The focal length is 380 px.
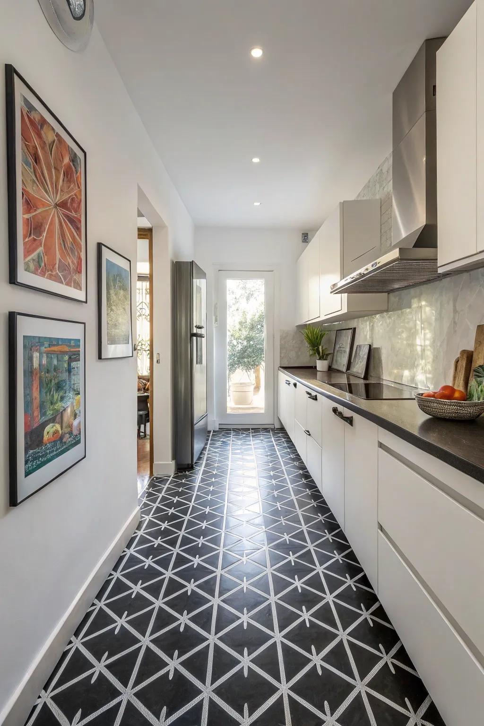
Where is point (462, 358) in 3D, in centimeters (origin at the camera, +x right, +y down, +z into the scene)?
(106, -2, 180)

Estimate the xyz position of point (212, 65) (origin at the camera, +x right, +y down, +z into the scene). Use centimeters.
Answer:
(-16, -157, 199)

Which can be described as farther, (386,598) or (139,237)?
(139,237)

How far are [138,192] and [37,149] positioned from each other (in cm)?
137

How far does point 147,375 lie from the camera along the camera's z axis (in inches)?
225

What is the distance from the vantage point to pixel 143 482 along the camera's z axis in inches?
126

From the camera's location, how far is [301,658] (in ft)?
4.47

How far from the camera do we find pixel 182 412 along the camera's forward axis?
11.4 ft

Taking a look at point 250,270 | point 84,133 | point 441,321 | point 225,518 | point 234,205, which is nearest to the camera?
point 84,133

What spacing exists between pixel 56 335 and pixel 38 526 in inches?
25.4

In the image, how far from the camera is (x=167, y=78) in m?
2.09

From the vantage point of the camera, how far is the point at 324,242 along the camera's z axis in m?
3.41

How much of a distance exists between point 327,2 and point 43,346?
184 centimetres

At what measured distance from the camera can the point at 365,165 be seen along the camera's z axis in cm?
312

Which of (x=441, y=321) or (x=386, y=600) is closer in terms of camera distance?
(x=386, y=600)

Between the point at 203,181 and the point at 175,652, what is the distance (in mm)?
3456

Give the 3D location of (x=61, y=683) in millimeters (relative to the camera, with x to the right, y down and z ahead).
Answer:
(-609, 1078, 1265)

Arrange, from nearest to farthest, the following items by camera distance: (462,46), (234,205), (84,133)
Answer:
1. (462,46)
2. (84,133)
3. (234,205)

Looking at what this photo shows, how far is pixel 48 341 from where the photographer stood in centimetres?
127

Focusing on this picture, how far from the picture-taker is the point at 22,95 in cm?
112

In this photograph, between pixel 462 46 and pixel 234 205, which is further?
pixel 234 205

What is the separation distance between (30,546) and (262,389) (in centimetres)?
402

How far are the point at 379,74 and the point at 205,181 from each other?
1807 millimetres
